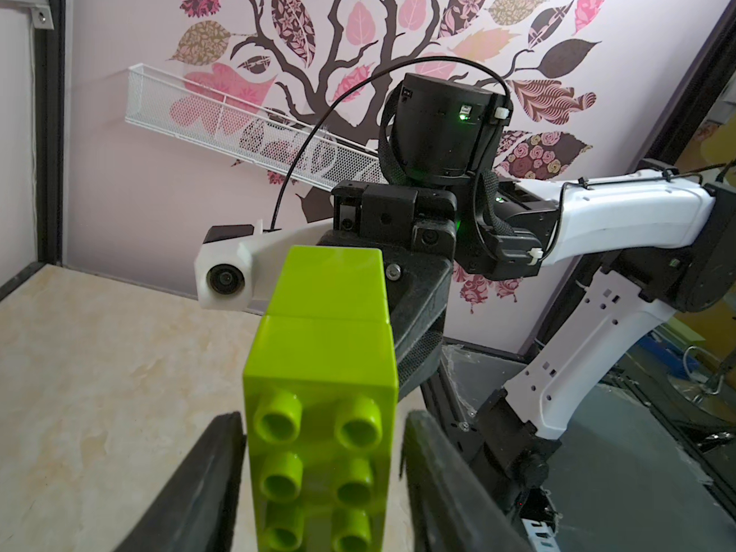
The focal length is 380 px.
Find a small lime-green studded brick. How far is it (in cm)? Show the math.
Position in the image: (321, 372)
Endpoints: (245, 409), (394, 409)
Size in the image = 394 - 245 = 149 px
True size ≈ 3.0 cm
Distance = focal length · true size / size in the image = 380 · 3.0 / 149 = 7.7 cm
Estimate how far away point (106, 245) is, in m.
0.74
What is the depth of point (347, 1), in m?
0.60
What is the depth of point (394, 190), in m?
0.20
